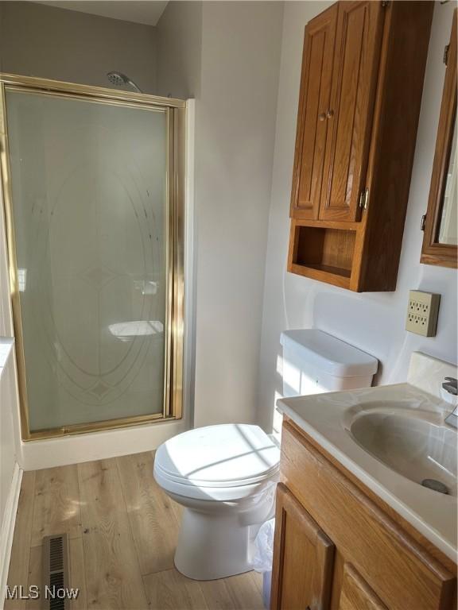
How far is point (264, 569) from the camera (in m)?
1.57
